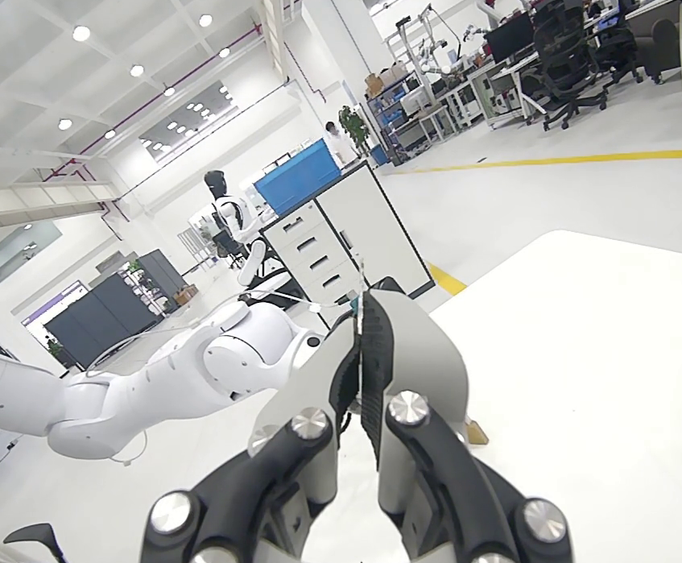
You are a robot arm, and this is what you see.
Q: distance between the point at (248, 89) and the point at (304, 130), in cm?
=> 124.5cm
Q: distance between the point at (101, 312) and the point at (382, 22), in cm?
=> 683.1cm
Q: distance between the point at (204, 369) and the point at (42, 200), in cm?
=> 784.6cm
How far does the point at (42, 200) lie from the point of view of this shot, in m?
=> 6.386m
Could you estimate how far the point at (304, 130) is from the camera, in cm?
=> 716.3cm
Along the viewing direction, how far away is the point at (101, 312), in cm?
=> 610.3cm
